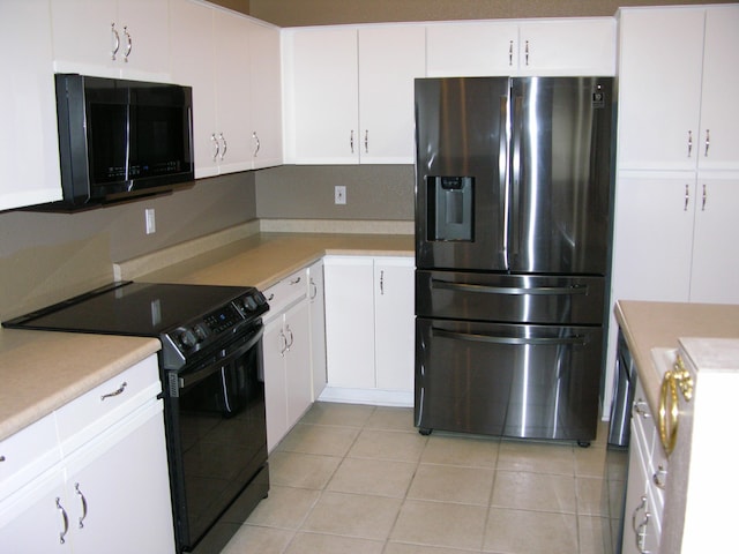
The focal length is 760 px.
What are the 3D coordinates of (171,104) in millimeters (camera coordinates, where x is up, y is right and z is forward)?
(651, -747, 2855)

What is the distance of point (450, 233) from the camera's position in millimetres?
3713

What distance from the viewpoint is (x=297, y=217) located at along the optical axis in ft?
15.6

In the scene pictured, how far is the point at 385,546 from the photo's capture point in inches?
114

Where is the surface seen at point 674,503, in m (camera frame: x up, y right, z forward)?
(-0.40, 0.54, 1.34)

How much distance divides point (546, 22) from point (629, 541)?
106 inches

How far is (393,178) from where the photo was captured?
4594mm

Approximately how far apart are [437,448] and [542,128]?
1622 millimetres

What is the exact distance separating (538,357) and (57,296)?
2.18 meters

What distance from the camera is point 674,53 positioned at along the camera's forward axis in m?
3.62

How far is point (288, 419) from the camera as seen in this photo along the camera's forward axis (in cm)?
365

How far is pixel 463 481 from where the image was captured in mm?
3398

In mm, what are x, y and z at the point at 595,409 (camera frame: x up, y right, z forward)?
(-643, 1098, 3680)

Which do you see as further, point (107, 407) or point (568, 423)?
point (568, 423)

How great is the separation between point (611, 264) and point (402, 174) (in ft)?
4.53

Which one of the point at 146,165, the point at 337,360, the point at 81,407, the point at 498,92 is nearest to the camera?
the point at 81,407

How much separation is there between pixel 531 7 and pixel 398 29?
81 centimetres

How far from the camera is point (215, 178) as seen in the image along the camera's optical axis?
13.8 ft

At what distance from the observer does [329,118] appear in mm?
4242

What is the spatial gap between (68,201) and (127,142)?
33 centimetres

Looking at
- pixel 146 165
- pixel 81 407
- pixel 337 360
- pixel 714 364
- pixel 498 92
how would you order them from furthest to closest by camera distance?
pixel 337 360, pixel 498 92, pixel 146 165, pixel 81 407, pixel 714 364

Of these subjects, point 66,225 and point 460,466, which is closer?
point 66,225

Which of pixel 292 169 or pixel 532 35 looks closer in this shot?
pixel 532 35
